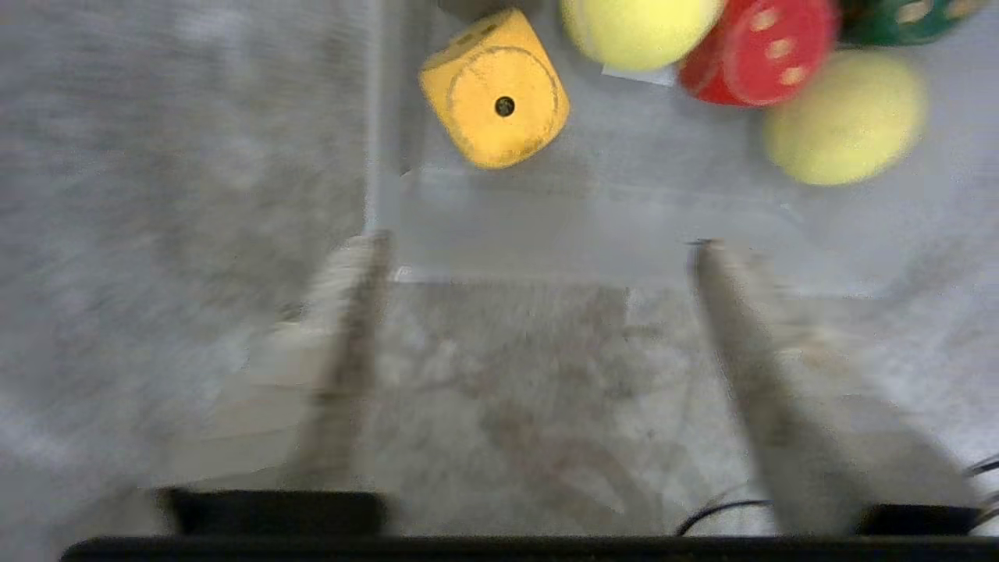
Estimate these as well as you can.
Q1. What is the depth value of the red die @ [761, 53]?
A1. 21.5cm.

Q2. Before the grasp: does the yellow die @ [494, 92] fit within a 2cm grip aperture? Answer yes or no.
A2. No.

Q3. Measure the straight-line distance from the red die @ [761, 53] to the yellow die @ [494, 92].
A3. 11.7cm.

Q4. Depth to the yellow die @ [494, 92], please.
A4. 20.9cm.

